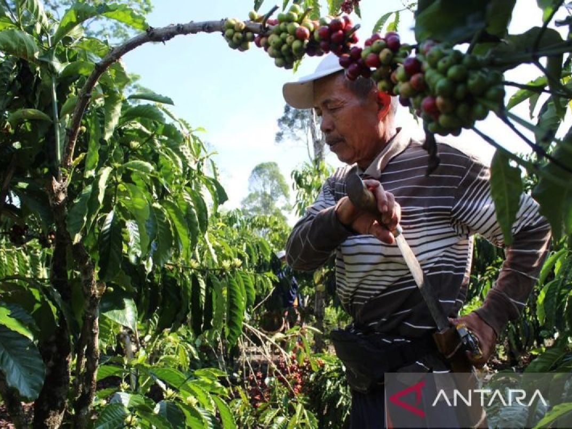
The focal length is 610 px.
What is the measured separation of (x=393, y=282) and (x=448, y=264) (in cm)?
15

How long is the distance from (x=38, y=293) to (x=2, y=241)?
1418mm

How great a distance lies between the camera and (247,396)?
4418 mm

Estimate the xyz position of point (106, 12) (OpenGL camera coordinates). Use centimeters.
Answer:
(-49, 56, -168)

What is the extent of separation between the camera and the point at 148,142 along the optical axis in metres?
2.16

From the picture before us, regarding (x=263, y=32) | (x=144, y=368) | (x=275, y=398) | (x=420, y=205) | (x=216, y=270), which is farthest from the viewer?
(x=275, y=398)

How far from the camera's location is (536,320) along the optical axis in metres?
6.26

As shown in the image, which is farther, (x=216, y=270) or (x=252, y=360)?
(x=252, y=360)

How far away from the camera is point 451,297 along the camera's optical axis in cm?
157

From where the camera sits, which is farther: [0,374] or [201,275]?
[201,275]

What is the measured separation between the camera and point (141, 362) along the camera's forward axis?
8.31ft

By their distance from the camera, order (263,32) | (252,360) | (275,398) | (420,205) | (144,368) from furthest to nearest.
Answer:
(252,360)
(275,398)
(144,368)
(420,205)
(263,32)

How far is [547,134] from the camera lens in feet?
1.87

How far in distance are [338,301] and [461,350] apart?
645 centimetres

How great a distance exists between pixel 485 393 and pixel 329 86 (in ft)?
3.04

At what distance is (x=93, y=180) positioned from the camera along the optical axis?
1944mm

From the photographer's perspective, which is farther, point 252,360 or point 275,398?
point 252,360

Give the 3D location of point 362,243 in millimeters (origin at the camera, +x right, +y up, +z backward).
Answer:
(204, -76, -1619)

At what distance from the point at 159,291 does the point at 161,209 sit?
0.50 metres

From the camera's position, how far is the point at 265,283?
410cm

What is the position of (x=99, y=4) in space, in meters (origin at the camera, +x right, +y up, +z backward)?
(-0.54, 0.61, -1.78)

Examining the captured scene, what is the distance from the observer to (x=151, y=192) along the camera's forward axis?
2.14 metres

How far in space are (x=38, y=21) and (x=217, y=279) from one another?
1.19 meters
